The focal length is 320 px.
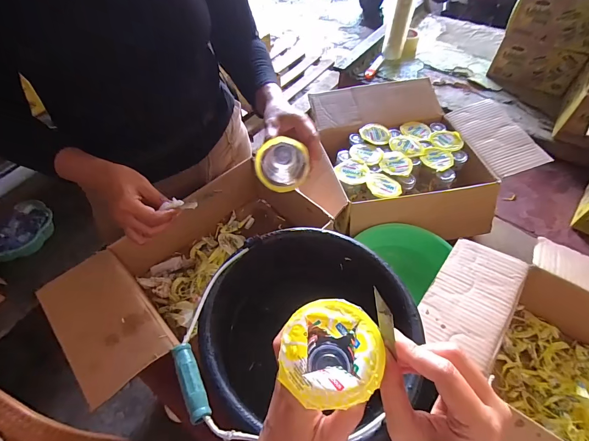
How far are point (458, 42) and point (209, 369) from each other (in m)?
1.459

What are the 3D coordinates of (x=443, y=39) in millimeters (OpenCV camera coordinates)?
(597, -728, 1284)

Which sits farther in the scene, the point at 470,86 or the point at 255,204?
the point at 470,86

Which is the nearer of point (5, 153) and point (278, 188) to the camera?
point (278, 188)

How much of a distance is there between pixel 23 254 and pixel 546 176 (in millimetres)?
1698

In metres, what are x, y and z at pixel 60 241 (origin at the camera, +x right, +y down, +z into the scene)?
(-0.910, 0.082, 1.243)

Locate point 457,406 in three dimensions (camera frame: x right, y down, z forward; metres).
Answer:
(0.096, 0.109, 0.188)

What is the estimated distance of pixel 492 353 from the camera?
0.461 meters

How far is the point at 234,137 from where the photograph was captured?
70.6 centimetres

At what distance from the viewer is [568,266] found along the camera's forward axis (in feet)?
1.805

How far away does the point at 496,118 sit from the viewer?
75.4cm

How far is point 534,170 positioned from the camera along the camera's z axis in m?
0.848

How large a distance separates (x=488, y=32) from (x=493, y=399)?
157.7 centimetres

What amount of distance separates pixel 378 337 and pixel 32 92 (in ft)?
2.164

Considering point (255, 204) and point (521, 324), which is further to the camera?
point (255, 204)

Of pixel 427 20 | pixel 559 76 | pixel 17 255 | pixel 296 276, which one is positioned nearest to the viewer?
pixel 296 276

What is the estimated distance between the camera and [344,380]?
0.719ft

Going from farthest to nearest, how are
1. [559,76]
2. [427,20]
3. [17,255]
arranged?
[427,20] → [17,255] → [559,76]

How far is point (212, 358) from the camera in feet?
1.191

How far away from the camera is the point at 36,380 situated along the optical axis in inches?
47.33

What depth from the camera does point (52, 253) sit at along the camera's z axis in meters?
1.224

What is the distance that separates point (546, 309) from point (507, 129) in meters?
0.404

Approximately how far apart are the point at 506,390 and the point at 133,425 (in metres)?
1.148
